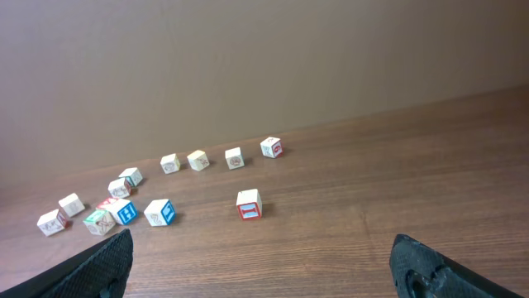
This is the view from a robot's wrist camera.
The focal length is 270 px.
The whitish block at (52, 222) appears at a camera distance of 18.5 inches.
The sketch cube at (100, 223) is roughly 1.6 inches across.
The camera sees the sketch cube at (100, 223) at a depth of 17.1 inches.
